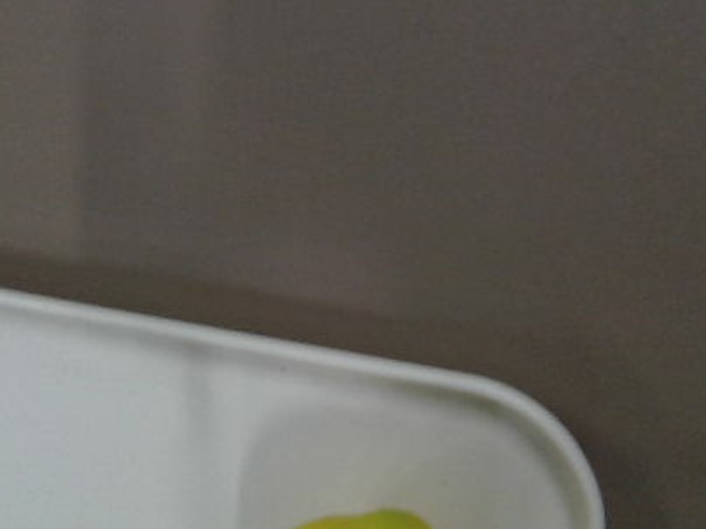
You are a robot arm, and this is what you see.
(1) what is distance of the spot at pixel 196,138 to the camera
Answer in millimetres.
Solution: Around 211 mm
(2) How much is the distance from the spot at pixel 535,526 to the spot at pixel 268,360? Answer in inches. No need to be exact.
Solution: Around 3 in
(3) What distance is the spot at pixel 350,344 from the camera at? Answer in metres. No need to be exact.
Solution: Around 0.20 m
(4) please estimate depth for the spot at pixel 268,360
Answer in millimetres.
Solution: Around 210 mm
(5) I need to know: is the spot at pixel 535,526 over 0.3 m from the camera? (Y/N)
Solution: N
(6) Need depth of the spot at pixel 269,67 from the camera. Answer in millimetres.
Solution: Around 202 mm
